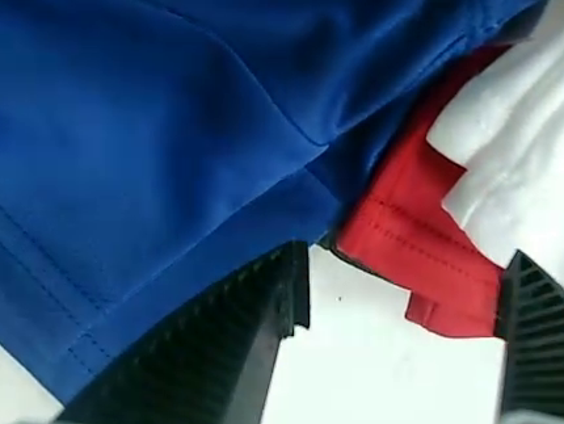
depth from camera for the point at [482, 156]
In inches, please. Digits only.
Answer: 5.1
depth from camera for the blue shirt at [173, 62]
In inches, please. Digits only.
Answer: 5.9
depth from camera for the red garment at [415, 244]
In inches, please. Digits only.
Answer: 5.9
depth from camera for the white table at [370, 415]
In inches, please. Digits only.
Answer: 8.2
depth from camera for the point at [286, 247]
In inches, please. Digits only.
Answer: 5.1
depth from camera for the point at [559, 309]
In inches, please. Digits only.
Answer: 4.1
